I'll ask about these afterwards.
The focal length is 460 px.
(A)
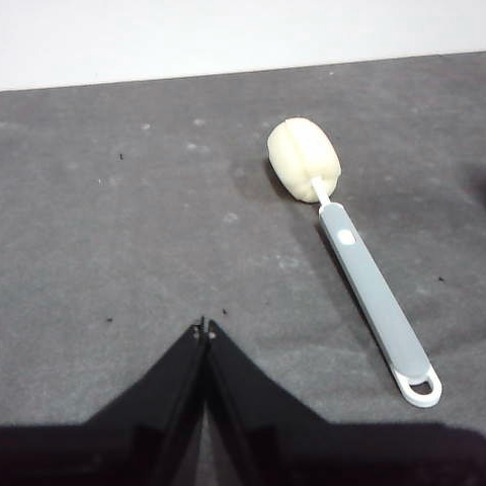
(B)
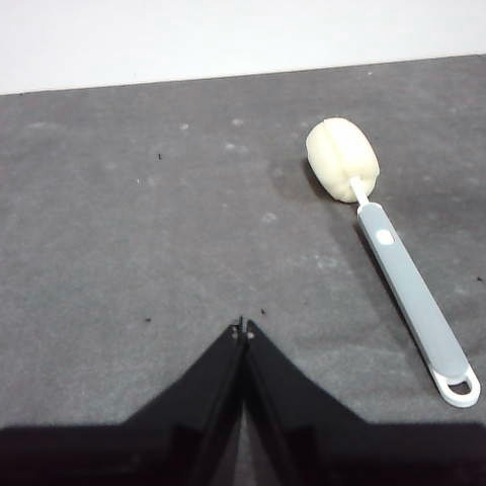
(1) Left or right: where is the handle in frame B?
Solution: right
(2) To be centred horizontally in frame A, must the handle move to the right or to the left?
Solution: left
